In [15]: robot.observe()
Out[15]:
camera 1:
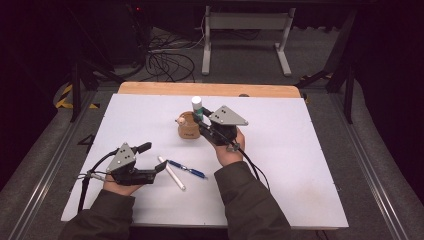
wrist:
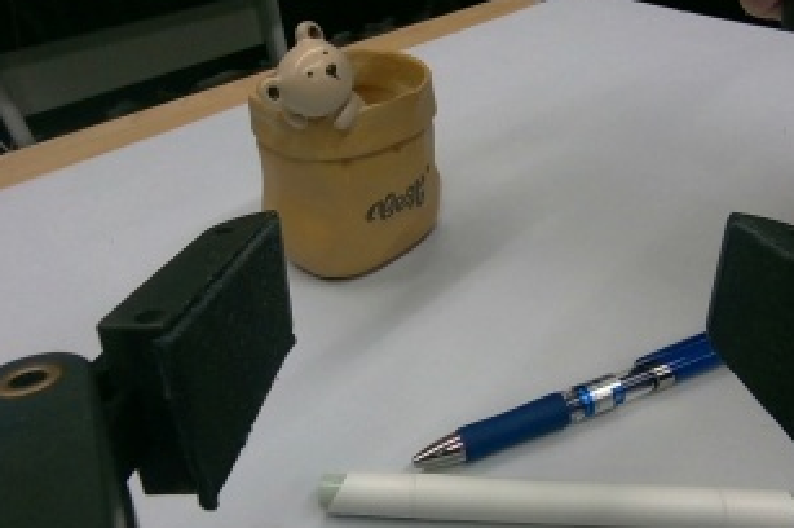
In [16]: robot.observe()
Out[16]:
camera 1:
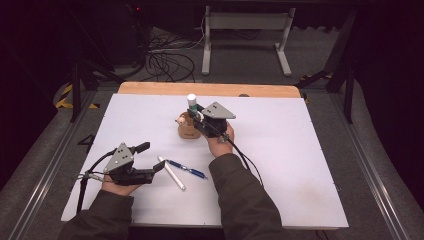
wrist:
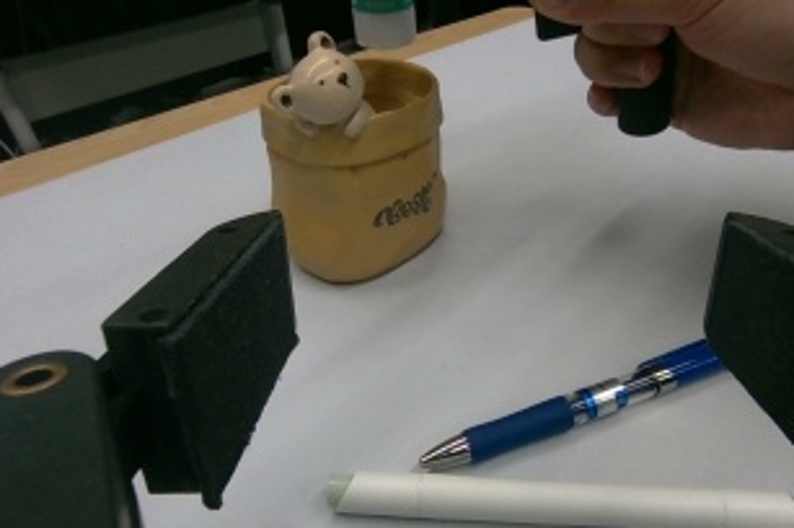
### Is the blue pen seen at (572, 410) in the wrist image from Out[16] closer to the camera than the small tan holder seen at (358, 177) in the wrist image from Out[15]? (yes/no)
yes

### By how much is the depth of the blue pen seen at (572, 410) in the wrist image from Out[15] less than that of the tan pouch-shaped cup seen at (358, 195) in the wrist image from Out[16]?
42 mm

